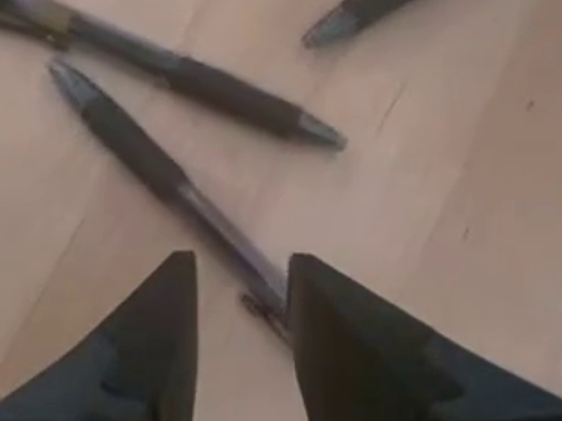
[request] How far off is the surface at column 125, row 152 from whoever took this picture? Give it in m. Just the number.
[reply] 0.170
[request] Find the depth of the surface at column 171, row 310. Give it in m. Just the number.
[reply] 0.081
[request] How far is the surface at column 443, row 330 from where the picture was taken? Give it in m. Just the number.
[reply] 0.189
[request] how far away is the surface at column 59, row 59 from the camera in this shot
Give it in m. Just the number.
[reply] 0.171
